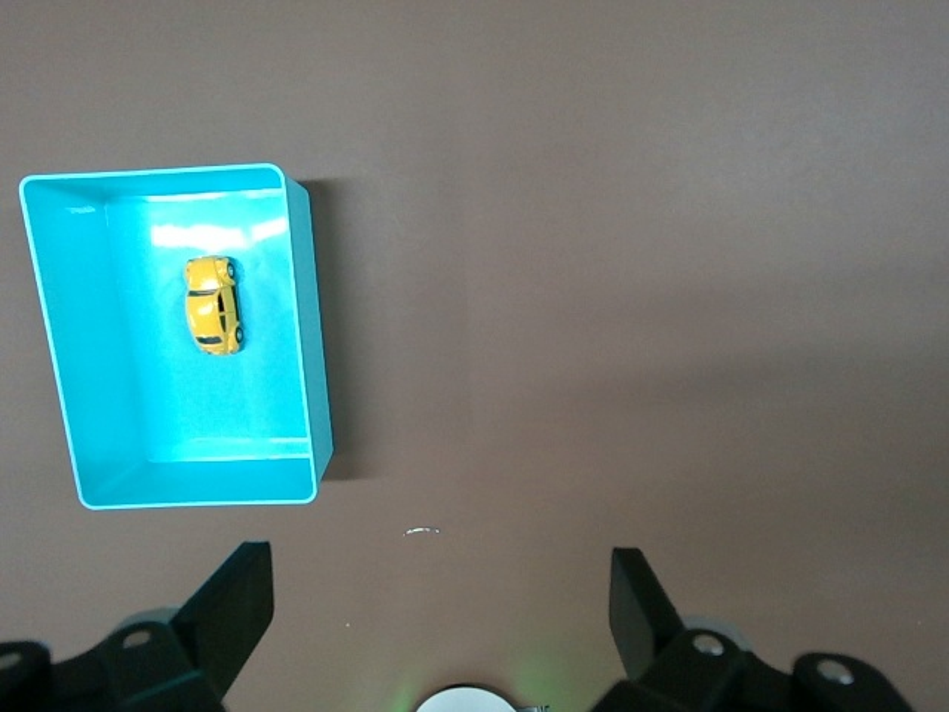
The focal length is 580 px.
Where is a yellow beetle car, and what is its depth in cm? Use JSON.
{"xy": [212, 312], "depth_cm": 59.3}
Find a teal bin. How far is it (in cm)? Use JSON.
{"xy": [172, 423], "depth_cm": 65.7}
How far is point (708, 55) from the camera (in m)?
0.574
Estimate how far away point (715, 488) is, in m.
0.665
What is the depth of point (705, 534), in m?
0.677
